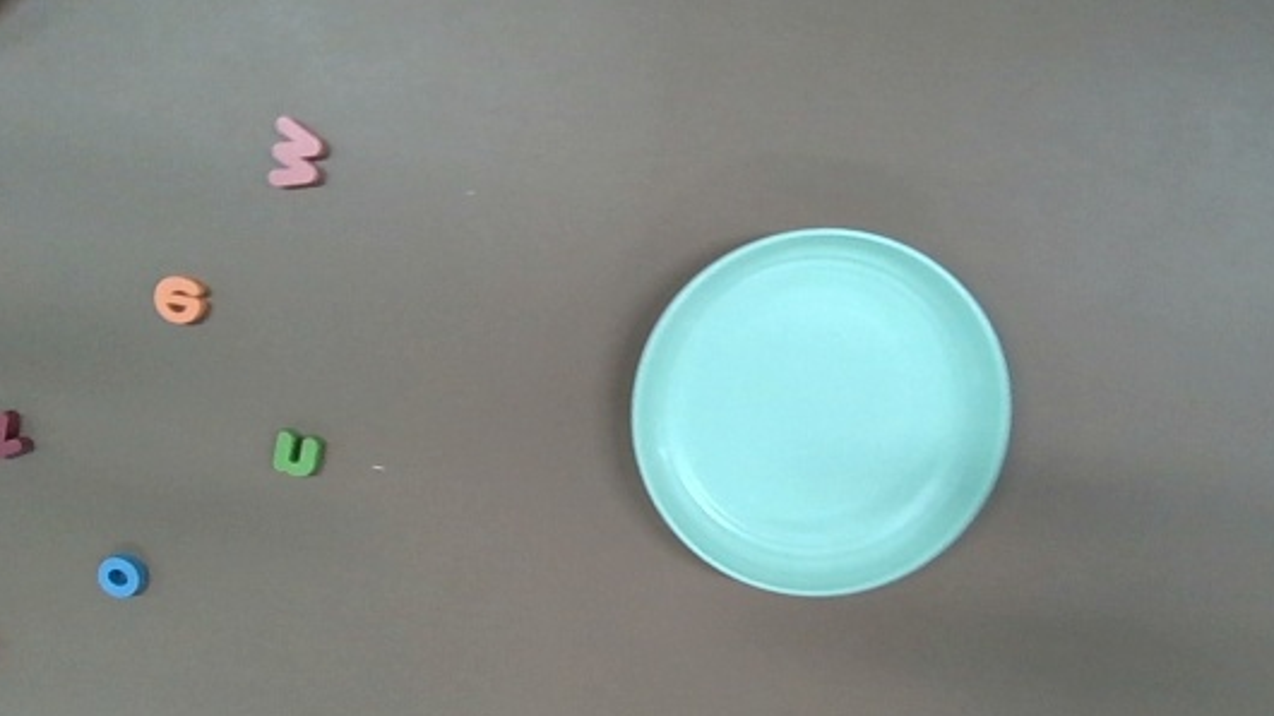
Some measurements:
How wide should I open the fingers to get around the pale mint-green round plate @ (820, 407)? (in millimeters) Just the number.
198
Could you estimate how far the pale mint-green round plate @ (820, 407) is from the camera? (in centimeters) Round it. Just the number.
51
